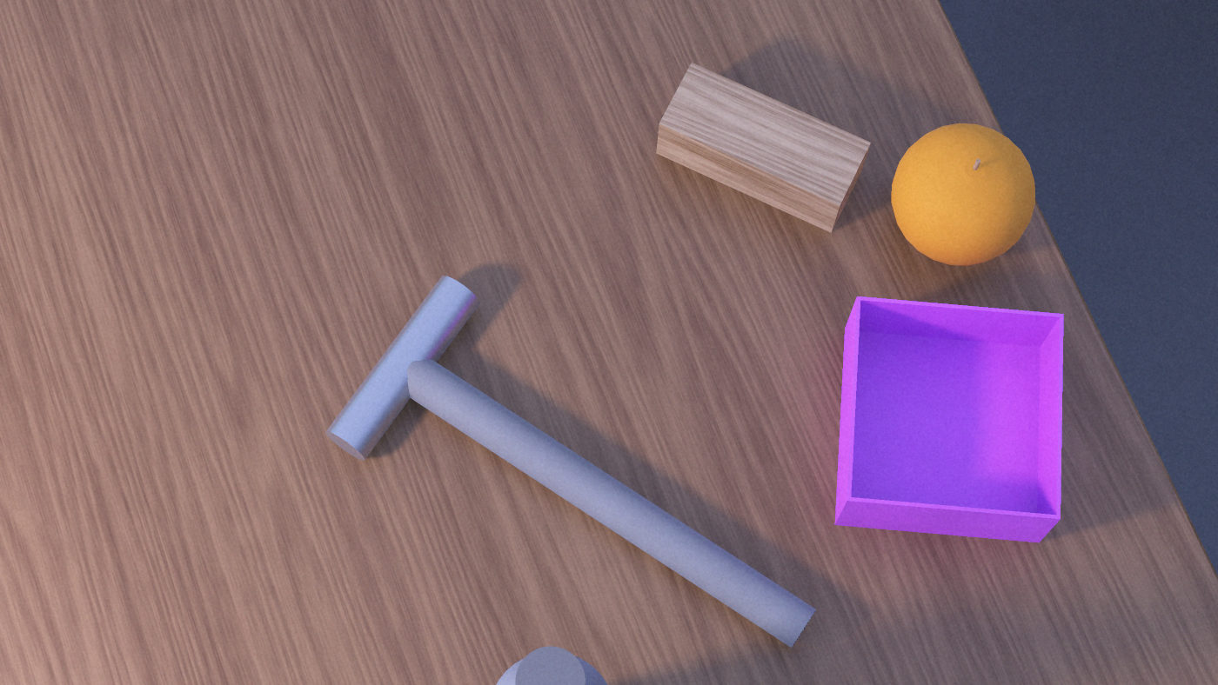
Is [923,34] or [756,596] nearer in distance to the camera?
[756,596]

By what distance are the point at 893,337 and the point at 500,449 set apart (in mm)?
233

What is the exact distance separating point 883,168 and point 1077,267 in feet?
2.980

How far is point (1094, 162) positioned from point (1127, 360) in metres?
0.209

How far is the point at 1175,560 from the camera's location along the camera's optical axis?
1169 millimetres

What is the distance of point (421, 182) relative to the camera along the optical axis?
1.233 meters

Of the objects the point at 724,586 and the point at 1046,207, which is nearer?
the point at 724,586

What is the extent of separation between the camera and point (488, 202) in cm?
123.0

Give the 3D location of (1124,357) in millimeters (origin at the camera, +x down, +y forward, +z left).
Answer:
(15, 2068, -501)

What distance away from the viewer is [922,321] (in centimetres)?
118.1

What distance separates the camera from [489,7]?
1.270m

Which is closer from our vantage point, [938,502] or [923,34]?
[938,502]

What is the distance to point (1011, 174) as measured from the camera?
116.6 centimetres

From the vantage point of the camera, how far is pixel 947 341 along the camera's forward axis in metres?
1.205

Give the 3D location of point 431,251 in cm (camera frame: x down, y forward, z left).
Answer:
(-5.2, 121.9, 10.2)

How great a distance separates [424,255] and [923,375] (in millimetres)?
292

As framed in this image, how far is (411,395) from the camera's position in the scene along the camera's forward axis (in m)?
1.173

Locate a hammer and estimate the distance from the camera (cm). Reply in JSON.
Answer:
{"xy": [546, 461], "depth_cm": 115.4}
